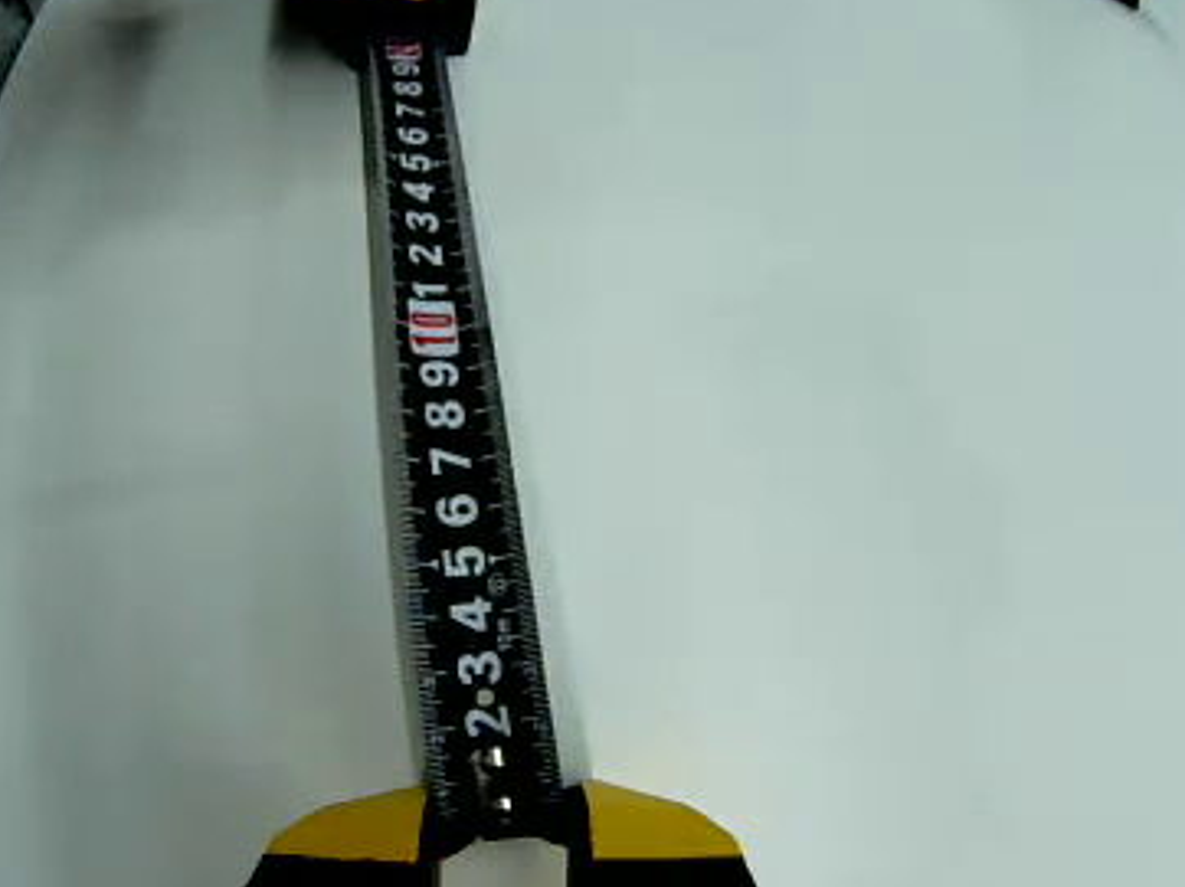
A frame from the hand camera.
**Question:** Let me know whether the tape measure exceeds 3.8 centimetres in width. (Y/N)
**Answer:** N.

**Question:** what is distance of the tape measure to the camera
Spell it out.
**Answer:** Eleven centimetres.

